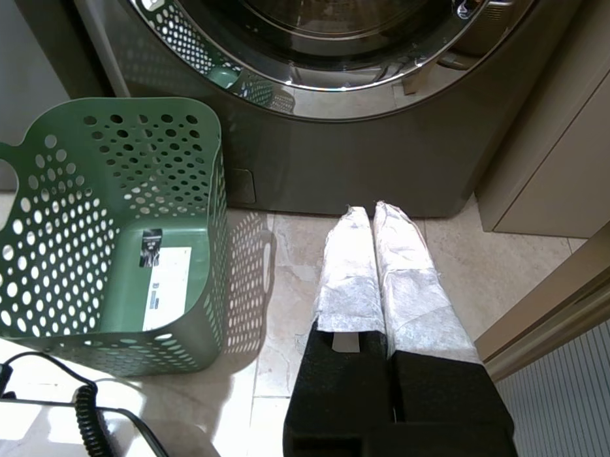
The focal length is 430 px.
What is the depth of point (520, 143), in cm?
77.7
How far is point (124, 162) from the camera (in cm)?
73.7
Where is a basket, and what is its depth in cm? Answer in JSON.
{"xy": [48, 248], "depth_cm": 61.7}
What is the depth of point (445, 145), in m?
0.738
